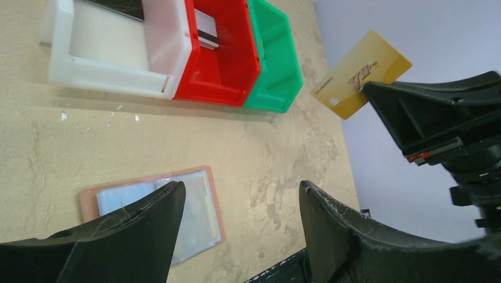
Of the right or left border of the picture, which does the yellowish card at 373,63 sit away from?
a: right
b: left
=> b
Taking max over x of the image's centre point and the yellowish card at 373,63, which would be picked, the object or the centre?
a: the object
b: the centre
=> a
